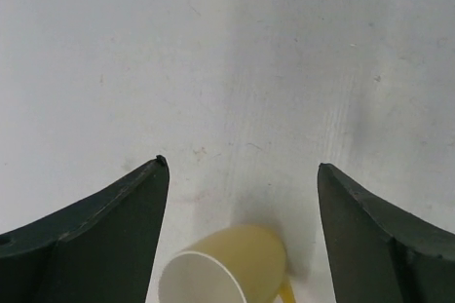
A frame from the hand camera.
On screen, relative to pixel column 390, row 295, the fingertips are higher.
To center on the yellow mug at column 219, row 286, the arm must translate left.
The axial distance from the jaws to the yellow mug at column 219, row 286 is 21 mm.
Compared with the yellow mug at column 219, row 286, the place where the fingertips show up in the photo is higher.
